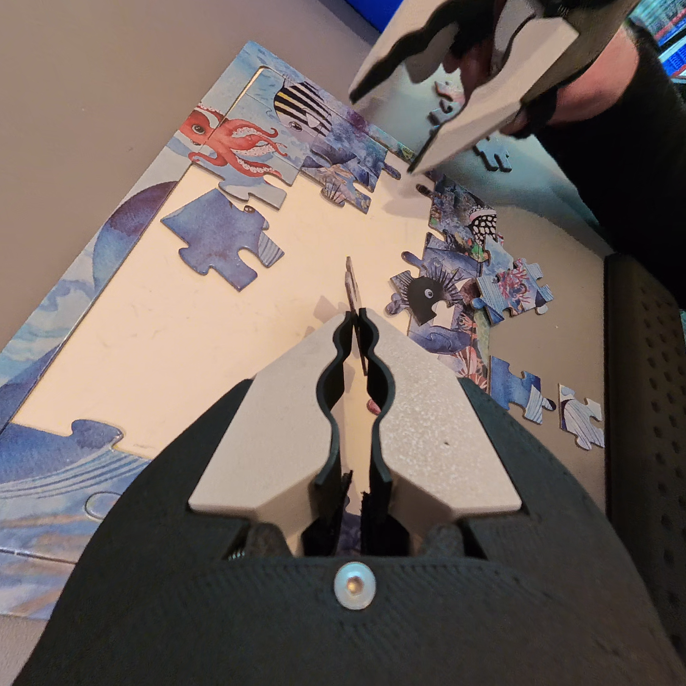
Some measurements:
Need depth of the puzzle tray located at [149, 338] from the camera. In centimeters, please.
Depth: 14.2 cm.
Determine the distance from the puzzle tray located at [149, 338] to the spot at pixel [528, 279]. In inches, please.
About 10.6 in, straight-line.
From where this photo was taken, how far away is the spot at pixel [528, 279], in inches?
Roughly 10.7 in.
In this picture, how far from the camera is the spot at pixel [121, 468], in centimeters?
Its depth is about 12.4 cm.
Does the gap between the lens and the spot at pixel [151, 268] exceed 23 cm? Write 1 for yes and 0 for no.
0
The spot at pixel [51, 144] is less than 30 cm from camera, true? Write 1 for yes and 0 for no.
1
